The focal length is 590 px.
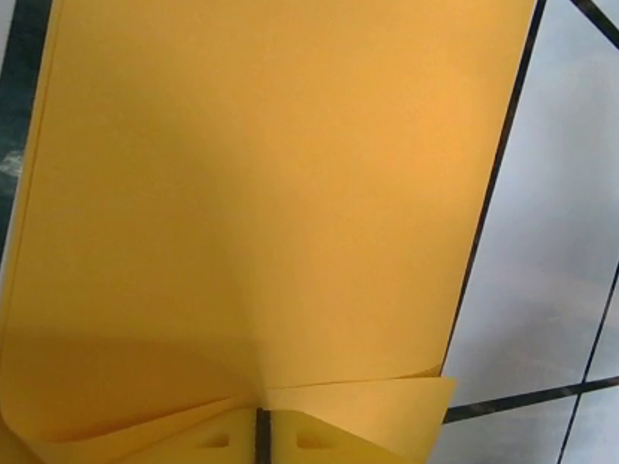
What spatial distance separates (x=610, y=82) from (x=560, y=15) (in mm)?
39

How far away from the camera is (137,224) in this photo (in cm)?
7.1

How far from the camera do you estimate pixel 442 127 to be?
112 mm

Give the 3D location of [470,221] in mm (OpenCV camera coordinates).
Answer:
(33, -2, 127)

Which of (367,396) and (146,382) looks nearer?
(146,382)

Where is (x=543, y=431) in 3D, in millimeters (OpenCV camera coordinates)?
(73, 62, 192)

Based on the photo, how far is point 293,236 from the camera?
91 millimetres

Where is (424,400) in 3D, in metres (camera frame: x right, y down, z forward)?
(0.024, 0.036, 0.129)

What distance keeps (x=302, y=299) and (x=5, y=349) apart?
0.153ft

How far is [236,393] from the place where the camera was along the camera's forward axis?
0.090 meters

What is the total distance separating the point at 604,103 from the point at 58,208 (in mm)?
149

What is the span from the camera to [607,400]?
23.4 cm

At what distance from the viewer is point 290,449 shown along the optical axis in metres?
0.077

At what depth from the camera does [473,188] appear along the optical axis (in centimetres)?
12.5

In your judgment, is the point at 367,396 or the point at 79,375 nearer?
the point at 79,375

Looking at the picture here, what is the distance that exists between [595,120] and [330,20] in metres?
0.105

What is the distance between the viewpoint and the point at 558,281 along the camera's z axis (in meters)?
0.171

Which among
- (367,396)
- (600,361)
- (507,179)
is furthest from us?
(600,361)

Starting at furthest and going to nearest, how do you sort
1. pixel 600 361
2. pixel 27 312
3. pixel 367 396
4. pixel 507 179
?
pixel 600 361 > pixel 507 179 > pixel 367 396 > pixel 27 312

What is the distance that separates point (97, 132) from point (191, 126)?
0.013m

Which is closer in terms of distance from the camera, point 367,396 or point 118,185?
point 118,185

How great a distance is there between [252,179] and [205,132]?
1.1 centimetres

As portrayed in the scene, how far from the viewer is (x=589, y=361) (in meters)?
0.208
